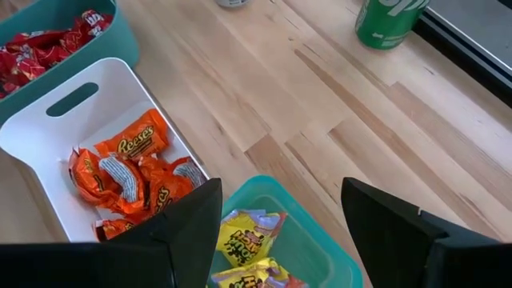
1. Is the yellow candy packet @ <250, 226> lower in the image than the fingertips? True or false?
True.
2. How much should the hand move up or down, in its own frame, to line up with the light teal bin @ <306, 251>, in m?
Down 0.144 m.
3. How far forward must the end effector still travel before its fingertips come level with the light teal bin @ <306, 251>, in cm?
11.8 cm.
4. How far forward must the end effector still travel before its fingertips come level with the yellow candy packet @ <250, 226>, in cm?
10.3 cm.
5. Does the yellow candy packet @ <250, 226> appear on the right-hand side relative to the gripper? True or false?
False.
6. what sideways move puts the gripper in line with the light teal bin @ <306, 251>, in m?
Right 0.037 m.
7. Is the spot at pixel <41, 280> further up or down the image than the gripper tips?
Down.
